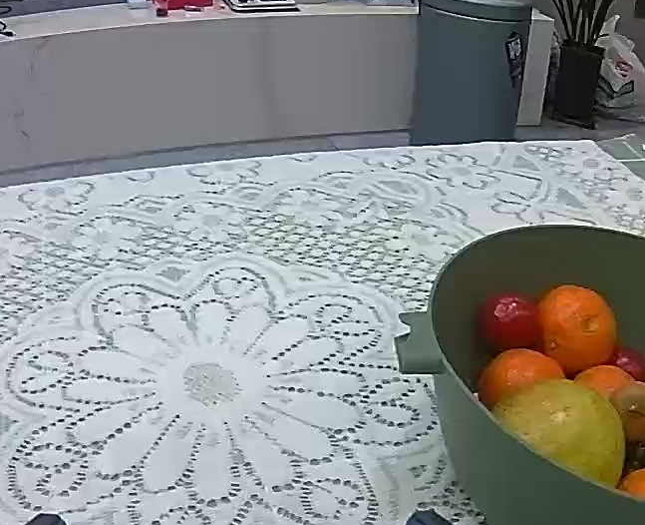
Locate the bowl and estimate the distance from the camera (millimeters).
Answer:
[530, 472], 241 millimeters

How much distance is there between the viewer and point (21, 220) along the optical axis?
0.521m

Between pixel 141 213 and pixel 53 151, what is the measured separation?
3.736 ft

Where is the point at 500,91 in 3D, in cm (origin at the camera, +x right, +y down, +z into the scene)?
(39.4, -37.8, 157.7)

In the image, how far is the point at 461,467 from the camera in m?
0.284

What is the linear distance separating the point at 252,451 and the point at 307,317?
0.112 m

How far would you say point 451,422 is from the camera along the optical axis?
280 millimetres

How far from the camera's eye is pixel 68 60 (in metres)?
1.476

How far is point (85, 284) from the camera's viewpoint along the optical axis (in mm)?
449

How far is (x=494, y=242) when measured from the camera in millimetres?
359

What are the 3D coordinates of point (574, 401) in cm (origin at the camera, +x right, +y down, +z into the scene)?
(10.3, 5.4, 28.6)

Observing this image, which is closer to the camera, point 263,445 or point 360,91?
point 263,445

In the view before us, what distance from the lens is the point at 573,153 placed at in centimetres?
68.5

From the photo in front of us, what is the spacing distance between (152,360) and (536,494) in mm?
222

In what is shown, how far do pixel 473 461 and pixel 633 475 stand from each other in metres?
0.078

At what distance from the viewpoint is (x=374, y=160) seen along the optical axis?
2.080ft

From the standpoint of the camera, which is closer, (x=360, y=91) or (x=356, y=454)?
(x=356, y=454)

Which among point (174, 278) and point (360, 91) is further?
point (360, 91)
